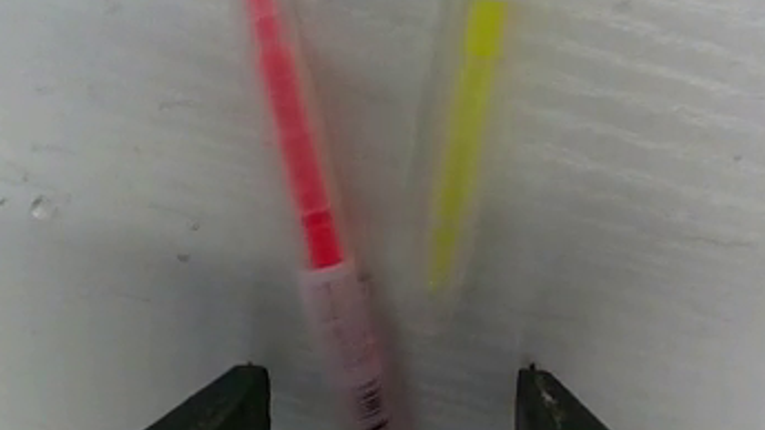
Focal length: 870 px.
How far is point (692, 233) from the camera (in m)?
0.138
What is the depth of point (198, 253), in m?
0.144
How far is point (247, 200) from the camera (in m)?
0.139
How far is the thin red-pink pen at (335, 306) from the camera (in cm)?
14.7
